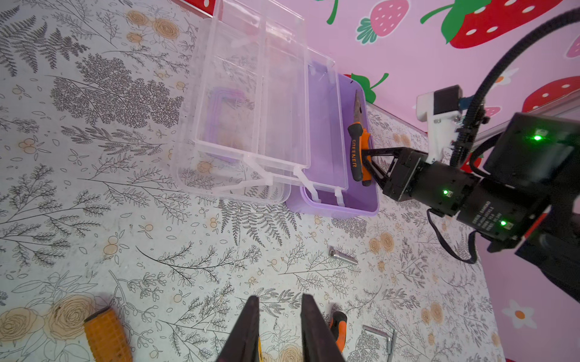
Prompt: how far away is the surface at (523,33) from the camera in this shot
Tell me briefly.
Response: Looks like 412 millimetres.

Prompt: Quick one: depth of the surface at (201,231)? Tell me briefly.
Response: It's roughly 284 millimetres from the lens.

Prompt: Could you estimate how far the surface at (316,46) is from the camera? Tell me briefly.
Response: The camera is 465 millimetres from the surface at (316,46).

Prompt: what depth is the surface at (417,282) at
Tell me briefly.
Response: It's about 442 millimetres away.

